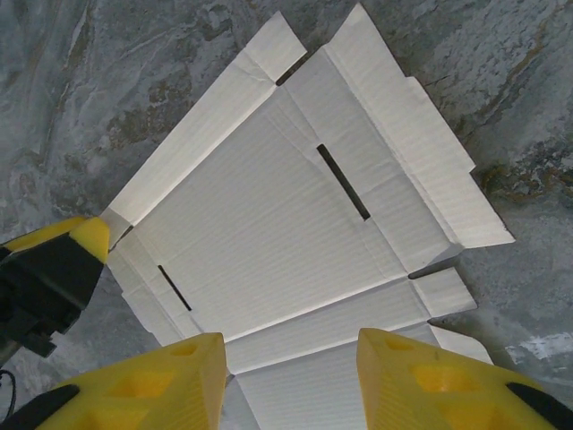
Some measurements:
The horizontal offset in the image from the tool tip to the cardboard seen at column 275, row 226 is 0.9cm to the left.
Only counting the approach direction, the cardboard seen at column 275, row 226 is forward of the fingertip plane by 14.9cm.
